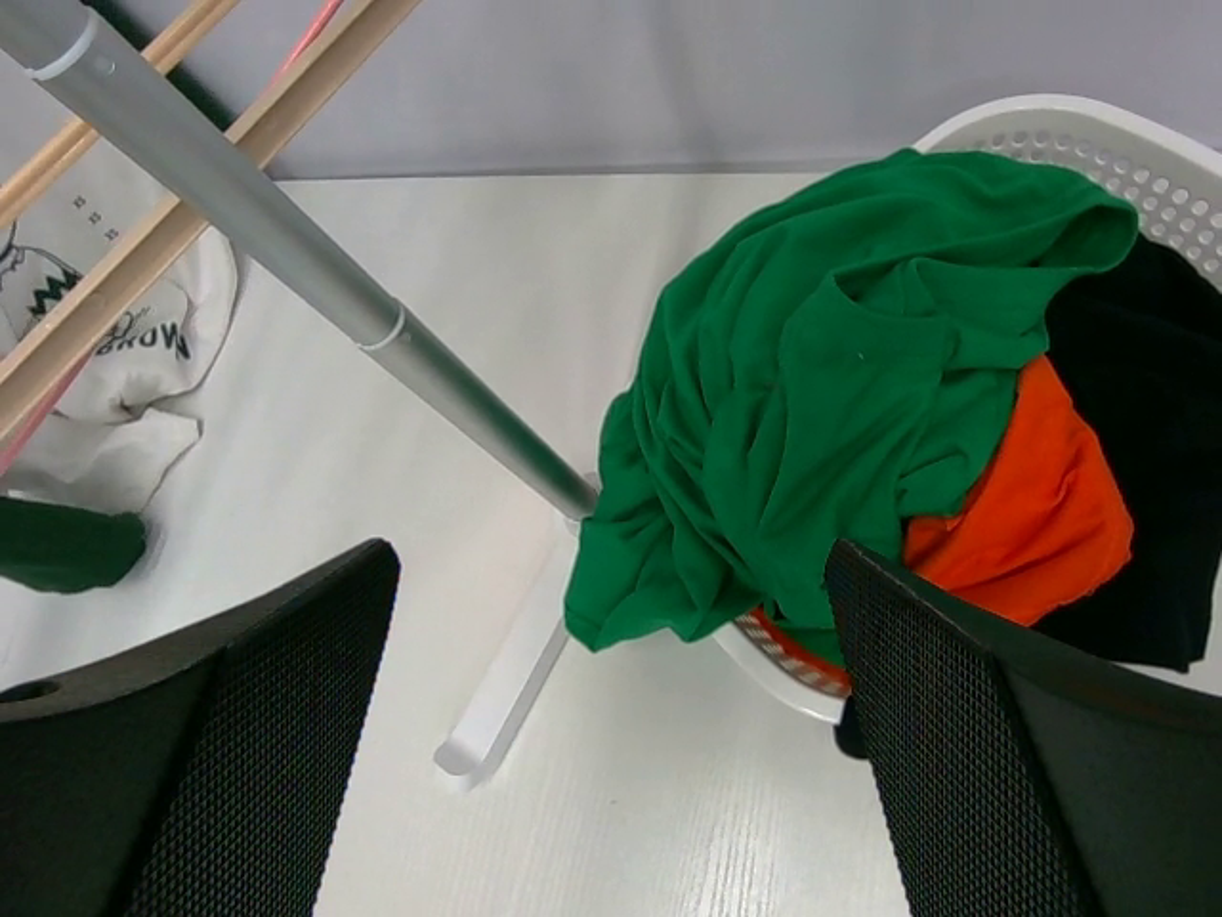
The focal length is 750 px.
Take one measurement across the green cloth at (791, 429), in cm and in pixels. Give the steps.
True size: about 30.2 cm
Edges: (663, 627), (972, 153)
Size in the image = sqrt((972 - 663)^2 + (627 - 153)^2) = 566 px
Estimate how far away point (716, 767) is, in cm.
42.8
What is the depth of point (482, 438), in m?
0.352
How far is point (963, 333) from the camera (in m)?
0.327
